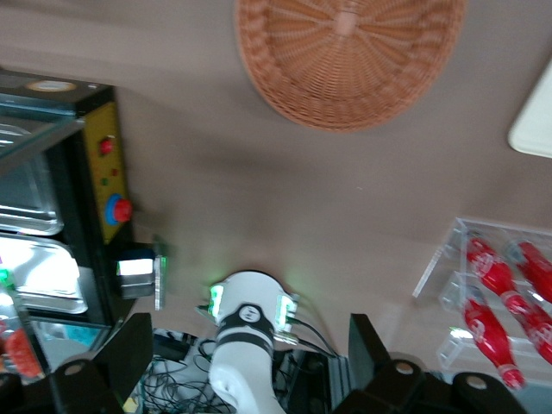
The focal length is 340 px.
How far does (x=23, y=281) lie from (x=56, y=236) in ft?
0.53

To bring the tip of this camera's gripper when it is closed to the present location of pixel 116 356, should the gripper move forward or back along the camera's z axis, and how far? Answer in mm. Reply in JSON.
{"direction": "back", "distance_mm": 47}

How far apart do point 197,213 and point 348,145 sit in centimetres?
32.4

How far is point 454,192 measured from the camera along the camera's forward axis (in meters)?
0.62

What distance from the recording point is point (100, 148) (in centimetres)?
52.7

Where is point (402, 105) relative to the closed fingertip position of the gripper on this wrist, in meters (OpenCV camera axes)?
(0.193, -0.207, 0.323)

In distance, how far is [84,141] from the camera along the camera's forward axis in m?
0.49

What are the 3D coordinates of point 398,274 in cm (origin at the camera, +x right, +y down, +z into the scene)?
(26.2, 13.8, 73.2)

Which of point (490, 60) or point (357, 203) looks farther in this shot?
point (357, 203)

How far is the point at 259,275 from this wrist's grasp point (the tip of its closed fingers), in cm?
57.1

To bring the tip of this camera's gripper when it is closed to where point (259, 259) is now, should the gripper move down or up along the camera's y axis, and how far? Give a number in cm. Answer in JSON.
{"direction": "down", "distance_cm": 5.1}

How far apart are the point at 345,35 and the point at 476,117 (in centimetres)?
25.6

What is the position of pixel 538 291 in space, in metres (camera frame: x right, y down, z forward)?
(0.466, 0.144, 0.596)

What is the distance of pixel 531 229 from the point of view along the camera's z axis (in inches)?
25.64

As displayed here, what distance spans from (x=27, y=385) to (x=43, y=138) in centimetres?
38.1

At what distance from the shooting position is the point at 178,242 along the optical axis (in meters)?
0.72

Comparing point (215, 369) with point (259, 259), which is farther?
point (259, 259)

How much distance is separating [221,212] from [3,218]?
0.37 metres

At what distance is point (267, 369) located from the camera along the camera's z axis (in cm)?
58.9

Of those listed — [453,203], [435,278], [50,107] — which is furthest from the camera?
[435,278]

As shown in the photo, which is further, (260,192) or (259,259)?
(259,259)

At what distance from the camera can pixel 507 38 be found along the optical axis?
0.48 m

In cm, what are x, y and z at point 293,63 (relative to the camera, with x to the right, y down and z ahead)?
(2.3, -22.3, 50.1)

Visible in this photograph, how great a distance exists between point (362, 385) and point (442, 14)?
487 millimetres

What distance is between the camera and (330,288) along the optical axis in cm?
76.7

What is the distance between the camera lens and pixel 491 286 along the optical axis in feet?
1.84

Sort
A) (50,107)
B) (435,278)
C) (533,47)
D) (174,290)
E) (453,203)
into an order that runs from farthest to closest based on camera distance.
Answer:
1. (174,290)
2. (435,278)
3. (453,203)
4. (533,47)
5. (50,107)
